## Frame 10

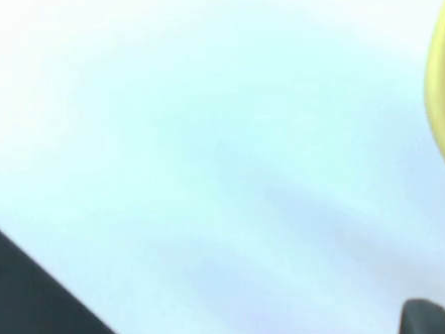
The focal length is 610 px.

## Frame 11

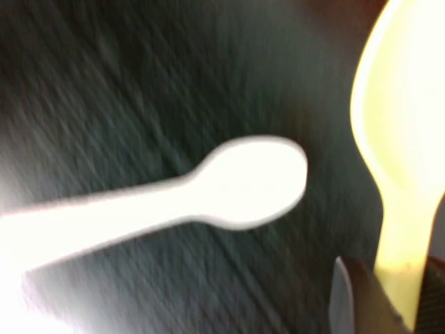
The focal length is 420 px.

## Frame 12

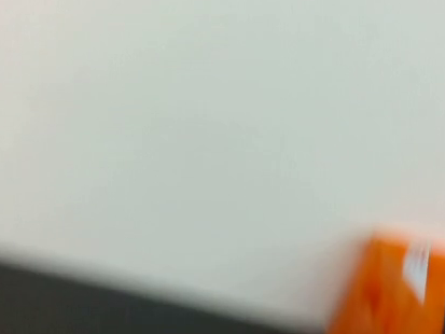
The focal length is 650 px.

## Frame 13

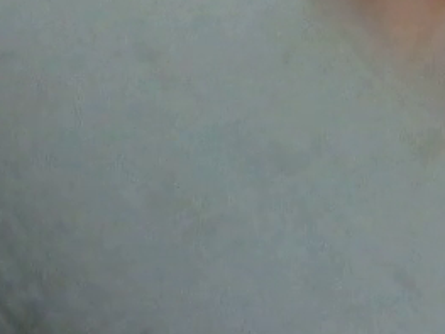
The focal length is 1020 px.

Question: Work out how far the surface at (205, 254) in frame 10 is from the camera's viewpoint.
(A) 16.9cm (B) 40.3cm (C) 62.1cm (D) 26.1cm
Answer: (B)

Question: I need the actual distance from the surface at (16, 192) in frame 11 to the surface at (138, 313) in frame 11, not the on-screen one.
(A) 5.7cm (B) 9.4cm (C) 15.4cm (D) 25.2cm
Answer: (B)

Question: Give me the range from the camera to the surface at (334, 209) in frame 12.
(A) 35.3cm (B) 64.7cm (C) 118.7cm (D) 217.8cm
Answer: (B)

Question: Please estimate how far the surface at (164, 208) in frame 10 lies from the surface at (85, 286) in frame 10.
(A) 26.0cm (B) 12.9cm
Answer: (B)

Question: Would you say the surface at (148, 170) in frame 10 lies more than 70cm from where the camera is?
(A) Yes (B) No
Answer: (B)

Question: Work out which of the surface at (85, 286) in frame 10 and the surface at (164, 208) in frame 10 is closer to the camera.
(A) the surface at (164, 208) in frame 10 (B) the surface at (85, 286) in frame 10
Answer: (A)

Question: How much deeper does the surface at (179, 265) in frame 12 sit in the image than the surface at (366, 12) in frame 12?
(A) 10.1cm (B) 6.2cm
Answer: (A)

